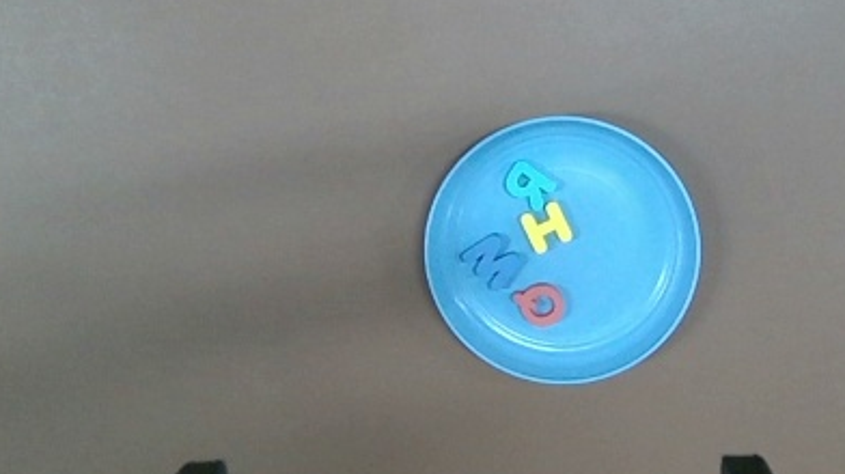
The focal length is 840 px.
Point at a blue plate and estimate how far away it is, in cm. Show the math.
Location: (563, 231)
Endpoints: (425, 249), (699, 249)
Span in the image = 699 - 425 = 274 px
Real span ≈ 19.6 cm
Depth = focal length * real span / span in the image = 840 * 19.6 / 274 = 60.1 cm
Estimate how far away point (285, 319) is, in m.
0.638
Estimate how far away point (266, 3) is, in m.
0.600
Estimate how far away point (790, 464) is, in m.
0.640
